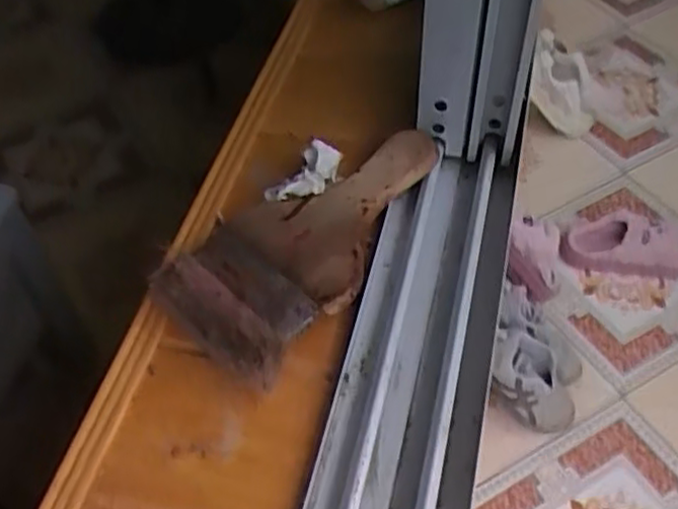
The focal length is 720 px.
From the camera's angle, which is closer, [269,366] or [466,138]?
[269,366]

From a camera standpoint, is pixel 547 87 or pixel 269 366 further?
pixel 547 87

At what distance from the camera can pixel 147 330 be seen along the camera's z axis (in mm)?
403

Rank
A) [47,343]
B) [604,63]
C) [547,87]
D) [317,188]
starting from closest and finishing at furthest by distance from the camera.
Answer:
[317,188], [47,343], [547,87], [604,63]

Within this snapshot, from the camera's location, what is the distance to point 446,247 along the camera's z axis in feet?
1.423

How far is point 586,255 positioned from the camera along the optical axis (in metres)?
1.483

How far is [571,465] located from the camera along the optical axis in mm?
1260

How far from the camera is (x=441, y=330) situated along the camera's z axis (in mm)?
401

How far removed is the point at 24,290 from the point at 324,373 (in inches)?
40.10

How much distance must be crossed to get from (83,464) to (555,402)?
1.064m

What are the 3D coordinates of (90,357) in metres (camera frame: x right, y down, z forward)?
(-0.507, 0.210, 1.438)

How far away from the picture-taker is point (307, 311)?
0.375 metres

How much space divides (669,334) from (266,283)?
122.0 cm

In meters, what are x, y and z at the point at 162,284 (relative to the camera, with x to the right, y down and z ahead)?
(-0.099, 0.017, 0.397)

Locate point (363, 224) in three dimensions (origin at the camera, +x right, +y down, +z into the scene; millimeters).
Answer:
(14, -18, 427)

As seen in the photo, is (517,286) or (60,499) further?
(517,286)

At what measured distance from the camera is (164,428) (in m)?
0.363

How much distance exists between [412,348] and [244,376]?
9.5 cm

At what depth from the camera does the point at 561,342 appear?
138.0 centimetres

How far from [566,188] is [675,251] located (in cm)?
25.4

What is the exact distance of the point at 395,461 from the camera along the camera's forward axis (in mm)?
361

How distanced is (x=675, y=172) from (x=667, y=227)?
7.40 inches

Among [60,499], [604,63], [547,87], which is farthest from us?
[604,63]
